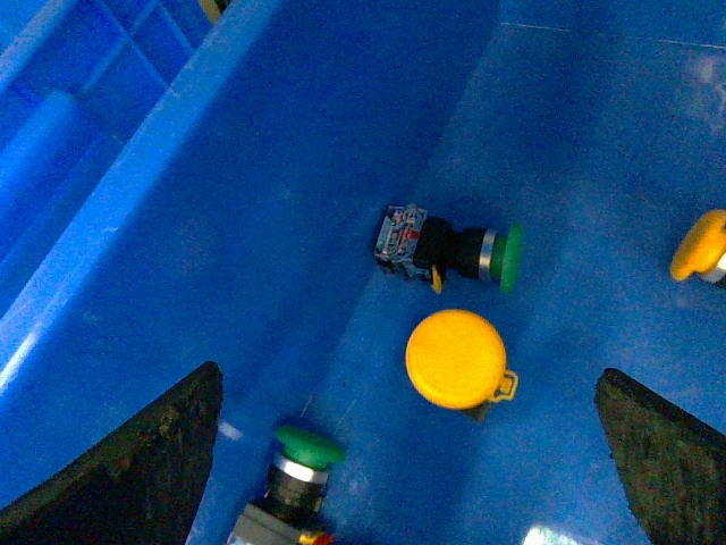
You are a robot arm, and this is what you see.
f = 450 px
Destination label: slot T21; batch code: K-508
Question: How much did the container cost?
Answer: The photo can't show its price

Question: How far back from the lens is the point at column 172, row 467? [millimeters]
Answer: 80mm

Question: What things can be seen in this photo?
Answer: Blue bin, green- and yellow-capped push-buttons, dark gripper fingers

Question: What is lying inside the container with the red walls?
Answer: The walls are blue, not red; push-buttons lie inside

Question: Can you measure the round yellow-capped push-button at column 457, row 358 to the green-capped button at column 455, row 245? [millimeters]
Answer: 73mm

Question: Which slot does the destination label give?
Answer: The label gives slot T21.

